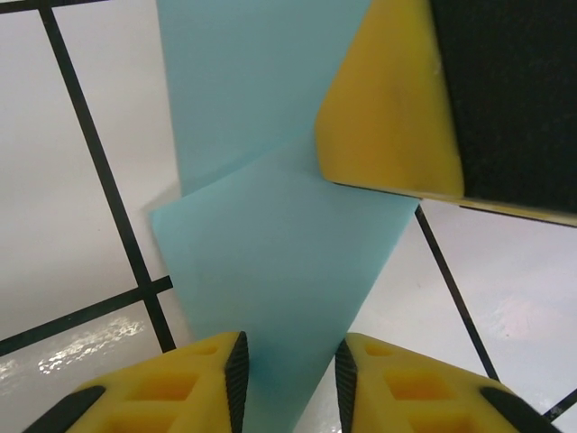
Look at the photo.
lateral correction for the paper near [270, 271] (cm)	left 0.7
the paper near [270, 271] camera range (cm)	11.4
